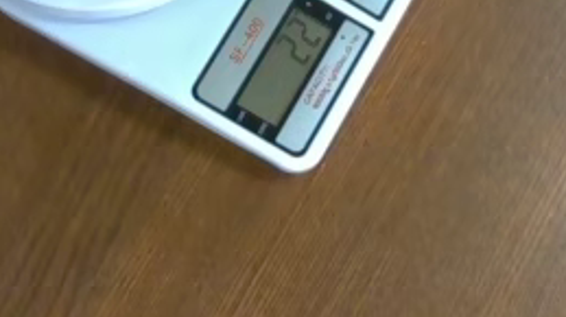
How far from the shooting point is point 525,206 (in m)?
0.317

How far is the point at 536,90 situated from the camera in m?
0.329

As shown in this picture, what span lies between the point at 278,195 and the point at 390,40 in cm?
9.1

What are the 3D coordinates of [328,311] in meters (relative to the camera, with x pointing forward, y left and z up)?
(0.309, -0.021, -0.067)

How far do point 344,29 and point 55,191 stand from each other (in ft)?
0.483

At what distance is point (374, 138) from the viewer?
32.6cm

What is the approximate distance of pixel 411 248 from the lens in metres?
0.314

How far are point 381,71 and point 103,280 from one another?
0.157 m

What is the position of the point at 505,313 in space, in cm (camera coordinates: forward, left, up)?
(30.6, -9.9, -6.9)

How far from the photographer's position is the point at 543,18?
0.337 metres

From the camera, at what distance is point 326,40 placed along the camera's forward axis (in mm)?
318

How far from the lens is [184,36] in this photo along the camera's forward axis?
31.4cm

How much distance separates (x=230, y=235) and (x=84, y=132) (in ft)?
0.268

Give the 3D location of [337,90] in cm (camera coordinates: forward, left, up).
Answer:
(31.5, -2.5, 3.0)

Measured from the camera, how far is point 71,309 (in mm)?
312

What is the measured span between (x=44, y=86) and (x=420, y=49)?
175 mm

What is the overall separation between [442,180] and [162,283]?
0.437 ft

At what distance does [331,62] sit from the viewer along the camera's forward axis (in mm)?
317
